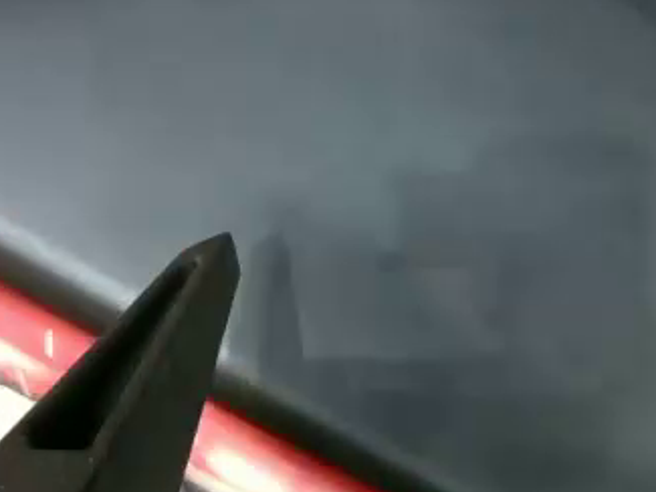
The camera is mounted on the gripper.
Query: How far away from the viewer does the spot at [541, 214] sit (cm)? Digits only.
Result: 16.6
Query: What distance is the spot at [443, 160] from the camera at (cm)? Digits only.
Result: 16.7
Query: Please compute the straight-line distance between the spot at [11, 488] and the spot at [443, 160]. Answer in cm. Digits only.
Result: 12.0
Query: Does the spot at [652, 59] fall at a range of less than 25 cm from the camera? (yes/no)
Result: yes
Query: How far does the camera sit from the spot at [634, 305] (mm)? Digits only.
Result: 161
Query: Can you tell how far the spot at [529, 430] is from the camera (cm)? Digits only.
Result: 15.3
